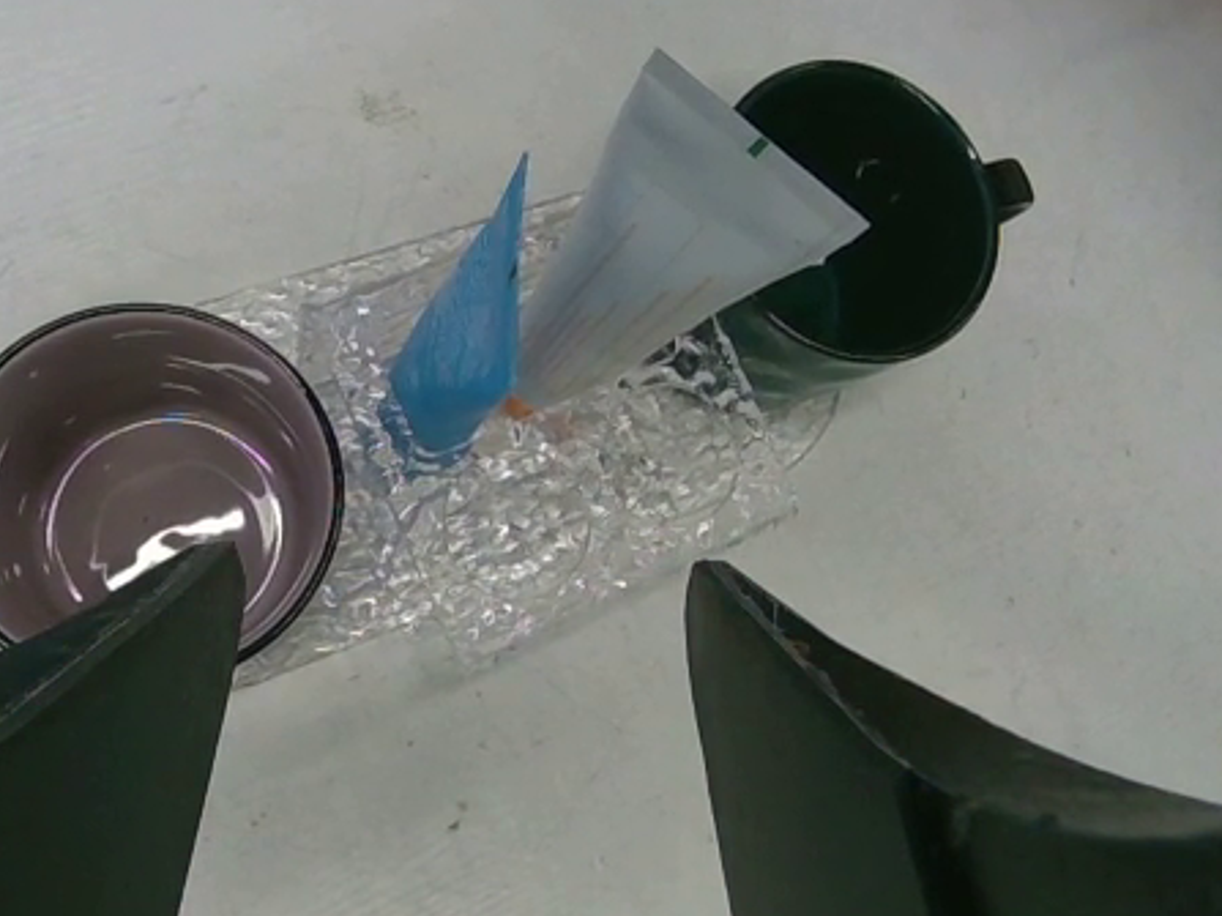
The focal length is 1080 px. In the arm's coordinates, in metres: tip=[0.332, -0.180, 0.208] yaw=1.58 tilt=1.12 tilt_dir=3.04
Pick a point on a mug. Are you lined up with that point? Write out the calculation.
Mug: at (903, 285)
Going straight down, the gripper lands at: (346, 644)
Gap right in the image: about 0.164 m
Gap up in the image: about 0.110 m
Image right, in the arm's axes = (cos(yaw), sin(yaw)) = (cos(1.58), sin(1.58)) = (-0.009, 1.000)
Image up, in the arm's axes = (-sin(yaw), cos(yaw)) = (-1.000, -0.009)
Move = gap right * image right + gap up * image up = 0.164 * (-0.009, 1.000) + 0.110 * (-1.000, -0.009) = (-0.111, 0.163) m
Goal = tip + move = (0.332, -0.180) + (-0.111, 0.163) = (0.221, -0.017) m
Distance to move = sqrt((-0.111)^2 + 0.163^2) = 0.197 m
Lined up (within 0.02 m)? 0.197 >= 0.02, so no
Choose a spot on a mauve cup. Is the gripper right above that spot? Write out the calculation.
Mauve cup: at (132, 436)
Going straight down, the gripper lands at: (346, 644)
Gap right in the image: about -0.066 m
Gap up in the image: about 0.058 m
Image right, in the arm's axes = (cos(yaw), sin(yaw)) = (cos(1.58), sin(1.58)) = (-0.009, 1.000)
Image up, in the arm's axes = (-sin(yaw), cos(yaw)) = (-1.000, -0.009)
Move = gap right * image right + gap up * image up = -0.066 * (-0.009, 1.000) + 0.058 * (-1.000, -0.009) = (-0.057, -0.067) m
Goal = tip + move = (0.332, -0.180) + (-0.057, -0.067) = (0.275, -0.247) m
Distance to move = sqrt((-0.057)^2 + (-0.067)^2) = 0.088 m
Lined up (within 0.02 m)? 0.088 >= 0.02, so no
